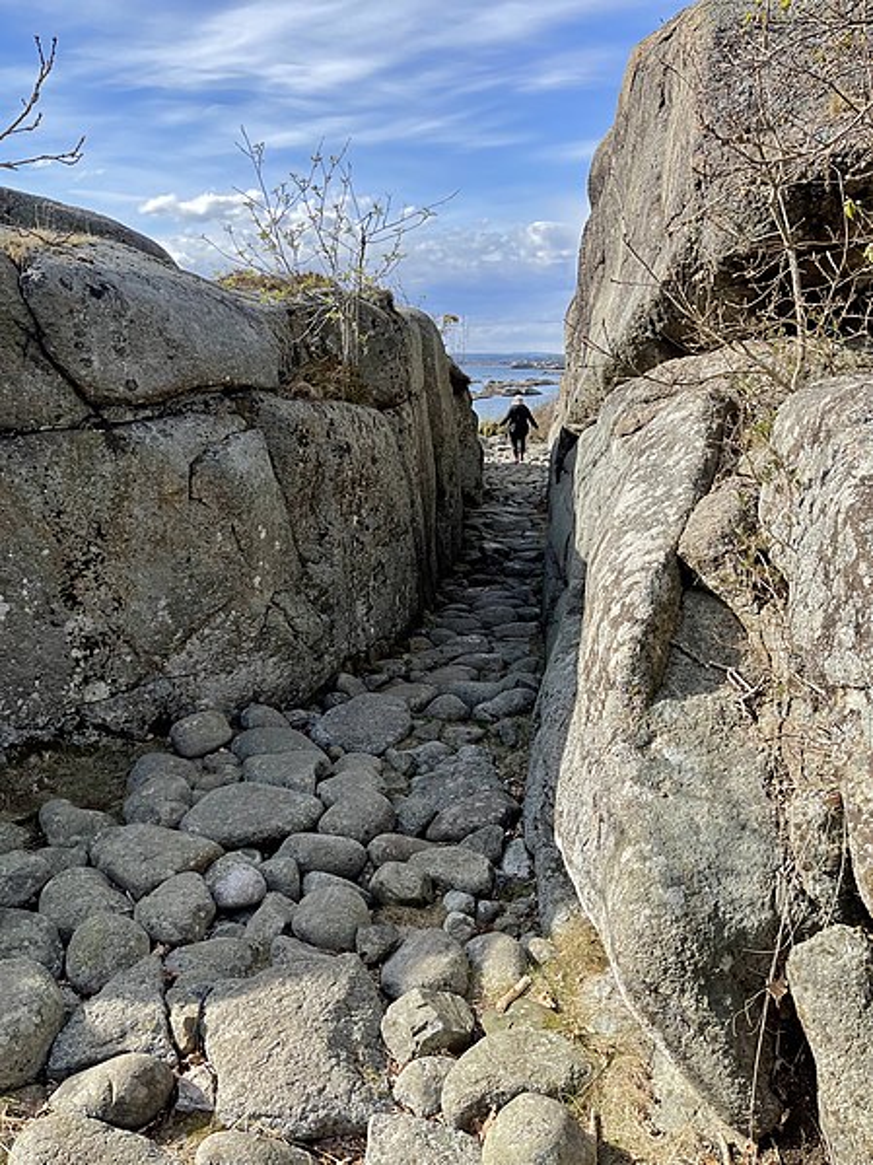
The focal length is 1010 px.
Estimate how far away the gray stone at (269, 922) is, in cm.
426.2
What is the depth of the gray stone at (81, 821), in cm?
504.7
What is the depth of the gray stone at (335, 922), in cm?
423.4
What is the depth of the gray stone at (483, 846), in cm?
487.9
